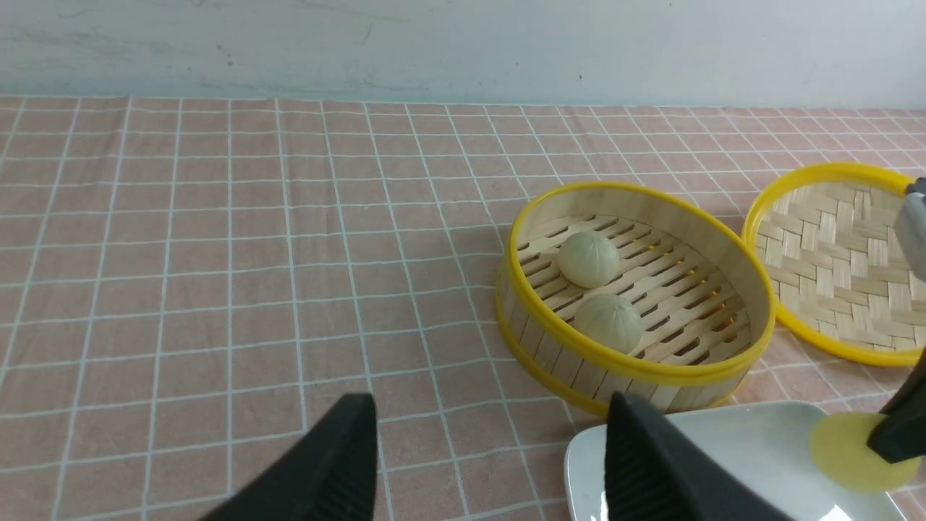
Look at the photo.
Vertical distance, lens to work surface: 40.8 cm
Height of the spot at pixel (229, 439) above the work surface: 0.0 cm
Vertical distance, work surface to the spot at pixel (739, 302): 3.3 cm
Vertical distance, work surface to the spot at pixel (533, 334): 3.8 cm
